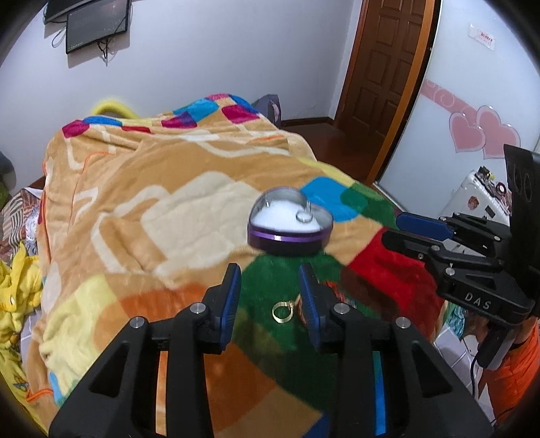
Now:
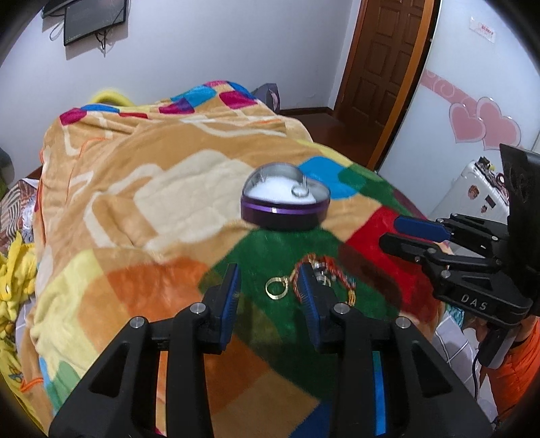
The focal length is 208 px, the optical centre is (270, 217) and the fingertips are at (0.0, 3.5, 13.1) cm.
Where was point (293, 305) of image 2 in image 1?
[298, 328]
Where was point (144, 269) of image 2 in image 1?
[156, 295]
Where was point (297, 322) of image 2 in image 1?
[301, 343]
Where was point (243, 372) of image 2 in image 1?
[252, 389]
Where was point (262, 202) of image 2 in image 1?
[268, 231]
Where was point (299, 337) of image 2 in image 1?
[302, 354]
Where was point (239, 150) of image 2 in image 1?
[243, 171]
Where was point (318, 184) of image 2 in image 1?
[321, 209]
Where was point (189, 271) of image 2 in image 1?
[199, 296]
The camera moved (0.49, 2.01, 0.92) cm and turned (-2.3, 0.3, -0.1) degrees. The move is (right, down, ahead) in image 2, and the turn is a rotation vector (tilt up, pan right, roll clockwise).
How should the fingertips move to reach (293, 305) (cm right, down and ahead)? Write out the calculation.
Match in image 1: (298, 328)
Lens distortion: too large to triangulate
Depth: about 17.0 cm
Right of the camera: about 2.0 cm
Down from the camera: about 7.7 cm
Offset = (right, down, depth) - fingertips = (2.0, 7.7, 17.0) - (0.0, 3.5, 13.1) = (2.0, 4.2, 3.9) cm
Would closing now pinch that exact spot? no
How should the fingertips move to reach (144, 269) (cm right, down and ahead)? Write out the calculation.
Match in image 1: (156, 295)
Lens distortion: too large to triangulate
Depth: about 16.4 cm
Right of the camera: about -11.8 cm
Down from the camera: about 4.9 cm
Offset = (right, down, depth) - fingertips = (-11.8, 4.9, 16.4) - (0.0, 3.5, 13.1) = (-11.8, 1.4, 3.3) cm
Would closing now pinch that exact spot? no
